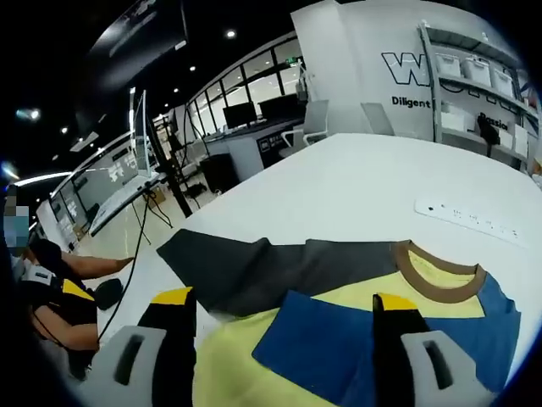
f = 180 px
**Quick one: pixel (x=237, y=197) nearer the lens than pixel (x=157, y=230)? (Y/N)**
Y.

**Next: pixel (x=246, y=298) or pixel (x=203, y=92), which is closer to the camera?**
Pixel (x=246, y=298).

**Check whether the distance from the camera to pixel (x=201, y=114) is below 3000 mm. (Y/N)**
N.

